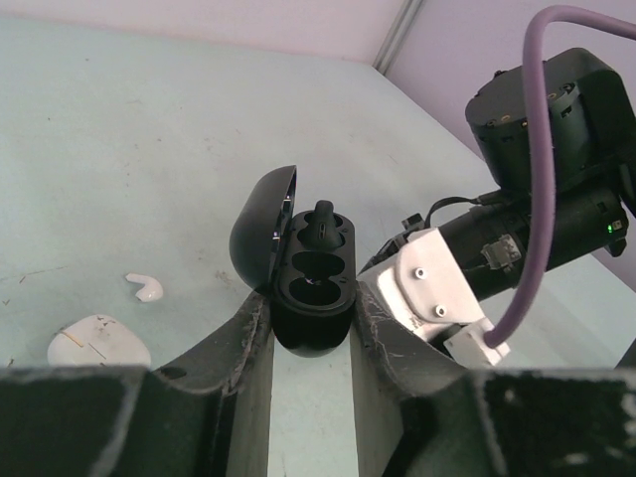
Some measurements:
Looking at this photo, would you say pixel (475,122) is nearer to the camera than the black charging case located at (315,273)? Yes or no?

No

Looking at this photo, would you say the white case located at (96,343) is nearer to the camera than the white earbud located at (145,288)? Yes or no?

Yes

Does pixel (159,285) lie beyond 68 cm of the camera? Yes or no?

No

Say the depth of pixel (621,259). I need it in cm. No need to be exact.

Around 70 cm.

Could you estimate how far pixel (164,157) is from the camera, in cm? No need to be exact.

I'd estimate 44 cm.

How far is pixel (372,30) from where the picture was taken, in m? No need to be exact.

I'd estimate 0.88 m.

